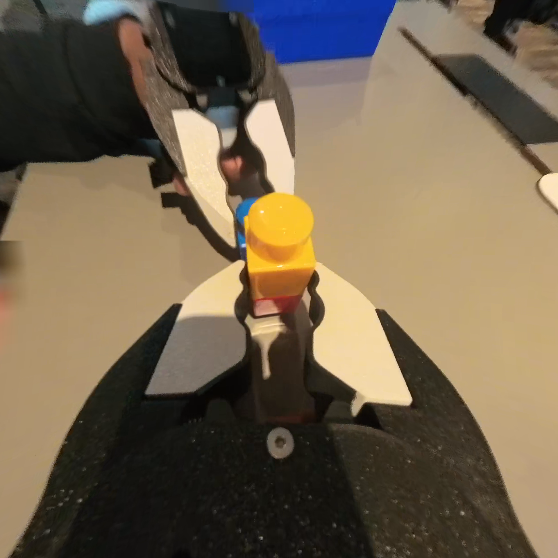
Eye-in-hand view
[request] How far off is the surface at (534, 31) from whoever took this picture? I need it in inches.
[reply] 108
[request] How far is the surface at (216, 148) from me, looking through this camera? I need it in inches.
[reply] 6
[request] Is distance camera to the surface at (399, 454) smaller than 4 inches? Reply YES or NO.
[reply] YES.
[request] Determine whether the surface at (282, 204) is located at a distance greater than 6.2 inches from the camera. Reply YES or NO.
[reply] NO.
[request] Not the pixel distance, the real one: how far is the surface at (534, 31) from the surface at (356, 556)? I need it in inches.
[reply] 196
